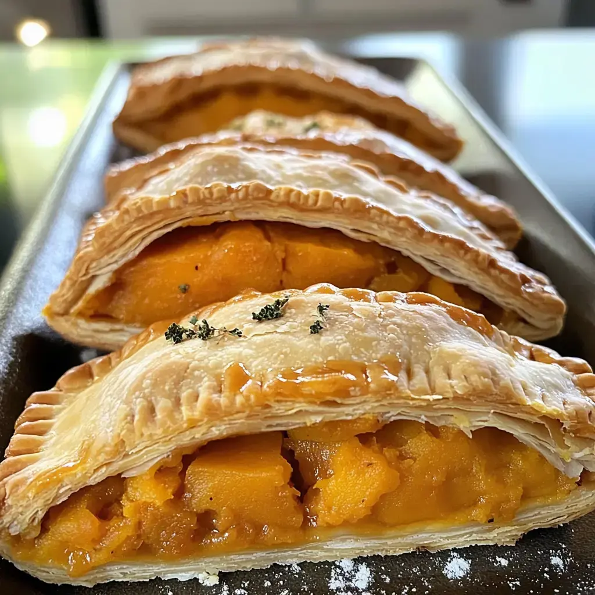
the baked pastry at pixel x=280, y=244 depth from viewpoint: 12 in
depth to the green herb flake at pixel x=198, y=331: 11 in
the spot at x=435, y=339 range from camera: 11 in
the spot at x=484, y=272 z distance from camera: 12 in
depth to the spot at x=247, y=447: 11 in
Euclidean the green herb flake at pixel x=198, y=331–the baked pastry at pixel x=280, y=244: 2 in
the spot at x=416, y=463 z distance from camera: 11 in
